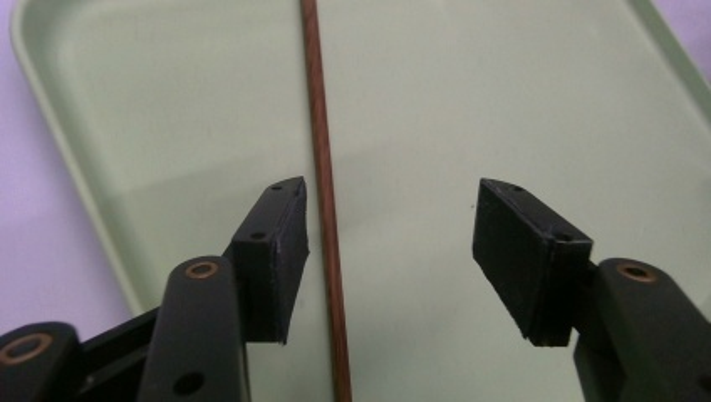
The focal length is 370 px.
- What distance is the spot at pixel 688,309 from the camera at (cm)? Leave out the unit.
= 5.9
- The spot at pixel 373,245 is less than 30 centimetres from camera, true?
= yes
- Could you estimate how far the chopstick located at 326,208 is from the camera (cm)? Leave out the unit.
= 14.1
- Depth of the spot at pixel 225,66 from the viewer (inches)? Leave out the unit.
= 5.7
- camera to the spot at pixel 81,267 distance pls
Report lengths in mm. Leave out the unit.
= 114
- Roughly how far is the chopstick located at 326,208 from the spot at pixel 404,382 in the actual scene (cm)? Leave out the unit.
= 7.1
